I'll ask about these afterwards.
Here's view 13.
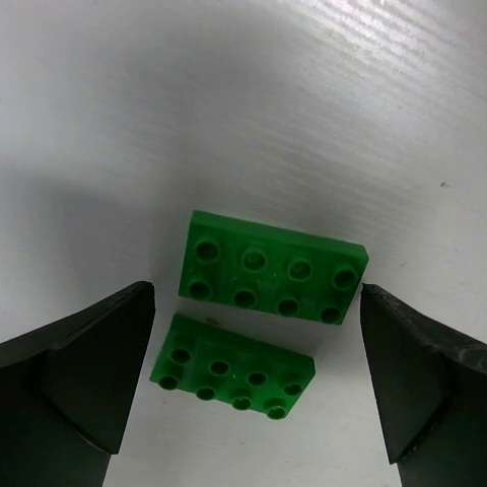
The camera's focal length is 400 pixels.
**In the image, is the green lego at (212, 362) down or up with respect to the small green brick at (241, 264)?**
Down

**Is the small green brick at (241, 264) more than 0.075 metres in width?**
No

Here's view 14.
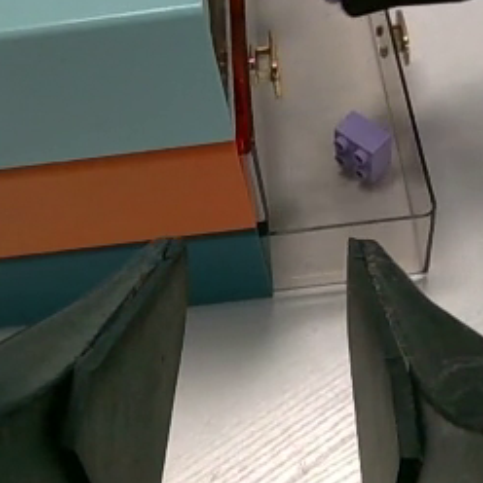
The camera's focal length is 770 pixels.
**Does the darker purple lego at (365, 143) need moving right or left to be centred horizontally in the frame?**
Left

